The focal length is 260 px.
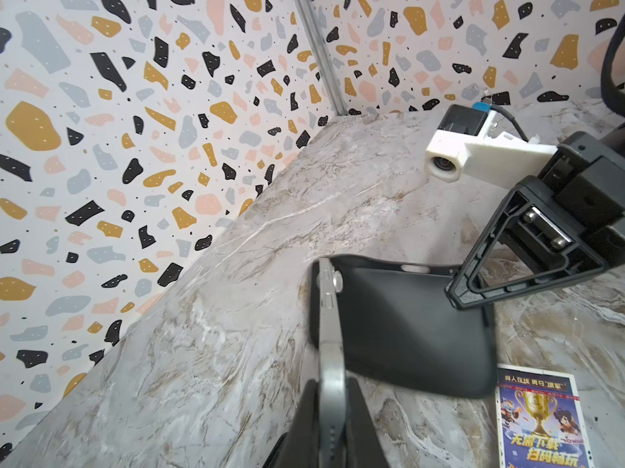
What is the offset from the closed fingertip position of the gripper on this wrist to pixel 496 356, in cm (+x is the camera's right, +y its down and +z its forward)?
(11.0, 1.6, 6.3)

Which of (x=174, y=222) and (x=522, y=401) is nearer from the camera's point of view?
(x=522, y=401)

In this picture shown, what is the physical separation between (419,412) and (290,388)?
15.7 centimetres

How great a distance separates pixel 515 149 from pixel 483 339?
12.2 centimetres

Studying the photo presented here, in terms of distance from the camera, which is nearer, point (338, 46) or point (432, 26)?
point (432, 26)

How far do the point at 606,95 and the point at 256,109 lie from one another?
2.178ft

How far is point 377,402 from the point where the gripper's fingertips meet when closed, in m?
0.228

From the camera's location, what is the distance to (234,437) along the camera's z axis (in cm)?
32.1

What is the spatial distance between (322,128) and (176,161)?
17.43 inches

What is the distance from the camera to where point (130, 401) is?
0.434 metres

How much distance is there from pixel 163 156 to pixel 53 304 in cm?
32.6

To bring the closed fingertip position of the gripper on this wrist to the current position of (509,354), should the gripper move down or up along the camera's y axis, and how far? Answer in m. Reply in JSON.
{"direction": "down", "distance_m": 0.060}

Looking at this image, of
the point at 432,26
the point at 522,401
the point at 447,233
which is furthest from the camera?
the point at 432,26

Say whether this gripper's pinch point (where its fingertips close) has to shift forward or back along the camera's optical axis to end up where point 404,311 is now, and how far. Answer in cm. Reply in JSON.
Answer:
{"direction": "forward", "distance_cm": 9.0}

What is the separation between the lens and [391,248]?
15.90 inches

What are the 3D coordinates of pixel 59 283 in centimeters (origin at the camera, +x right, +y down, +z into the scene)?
(-46.2, 8.6, 50.9)

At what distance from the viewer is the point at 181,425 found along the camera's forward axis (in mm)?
365

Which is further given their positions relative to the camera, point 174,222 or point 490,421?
point 174,222

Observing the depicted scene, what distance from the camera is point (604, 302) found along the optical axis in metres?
0.242

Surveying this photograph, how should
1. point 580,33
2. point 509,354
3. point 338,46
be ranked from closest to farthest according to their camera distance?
point 509,354, point 580,33, point 338,46

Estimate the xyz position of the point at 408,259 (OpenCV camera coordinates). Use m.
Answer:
(0.141, 0.036, 0.377)

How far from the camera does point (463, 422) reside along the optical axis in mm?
233

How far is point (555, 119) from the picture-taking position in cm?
42.7

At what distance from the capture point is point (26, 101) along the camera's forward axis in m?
0.448

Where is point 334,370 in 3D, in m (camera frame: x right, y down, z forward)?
(0.007, 0.037, 0.075)

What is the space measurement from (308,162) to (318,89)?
25.3 centimetres

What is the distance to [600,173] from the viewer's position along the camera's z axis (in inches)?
5.10
